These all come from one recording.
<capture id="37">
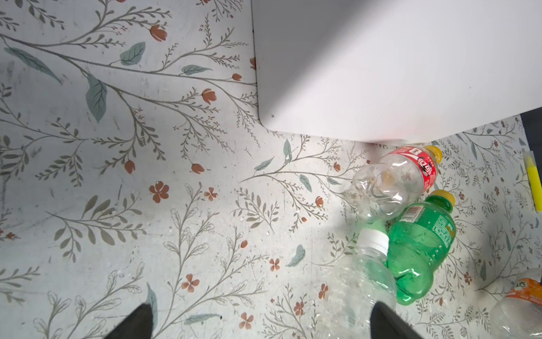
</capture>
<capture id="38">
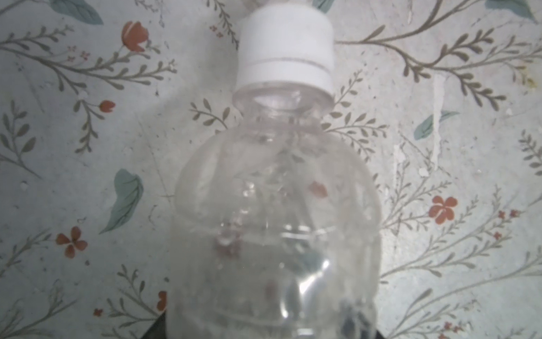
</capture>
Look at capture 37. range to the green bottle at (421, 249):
255 millimeters
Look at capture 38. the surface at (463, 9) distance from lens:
119 millimeters
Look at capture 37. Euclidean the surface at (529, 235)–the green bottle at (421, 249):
441 millimeters
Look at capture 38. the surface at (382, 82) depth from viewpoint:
115 millimeters
